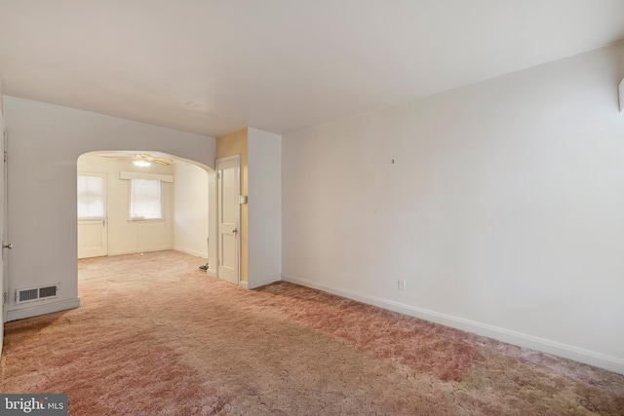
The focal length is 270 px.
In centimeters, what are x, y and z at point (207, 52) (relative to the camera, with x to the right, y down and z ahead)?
(-88, -132, 232)

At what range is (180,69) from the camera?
2.61 m

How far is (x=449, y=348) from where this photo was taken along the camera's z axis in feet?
8.66

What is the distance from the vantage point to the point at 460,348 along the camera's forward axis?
264 cm

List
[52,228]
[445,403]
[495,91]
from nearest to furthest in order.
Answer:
[445,403]
[495,91]
[52,228]

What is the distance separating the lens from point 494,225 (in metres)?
2.83

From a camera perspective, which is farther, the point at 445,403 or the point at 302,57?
the point at 302,57

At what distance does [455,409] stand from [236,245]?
3721mm

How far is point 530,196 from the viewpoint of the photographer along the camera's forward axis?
2631 mm

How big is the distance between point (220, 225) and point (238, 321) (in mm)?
2259

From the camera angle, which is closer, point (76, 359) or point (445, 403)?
point (445, 403)

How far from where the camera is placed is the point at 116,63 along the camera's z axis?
2.50m

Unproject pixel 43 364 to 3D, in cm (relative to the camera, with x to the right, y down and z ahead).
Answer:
(-228, 133, 233)

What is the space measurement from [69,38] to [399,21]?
8.22ft

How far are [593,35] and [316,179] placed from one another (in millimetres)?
3287

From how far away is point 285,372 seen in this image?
2.27 meters

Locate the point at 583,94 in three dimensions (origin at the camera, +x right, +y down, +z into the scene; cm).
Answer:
(238, -99, 241)

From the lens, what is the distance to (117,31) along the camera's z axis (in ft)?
6.70

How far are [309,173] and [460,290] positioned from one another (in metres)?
2.73

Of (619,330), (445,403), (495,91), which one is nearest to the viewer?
(445,403)

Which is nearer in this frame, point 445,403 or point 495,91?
point 445,403

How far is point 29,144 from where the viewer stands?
338 centimetres

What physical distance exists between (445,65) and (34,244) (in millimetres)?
5098
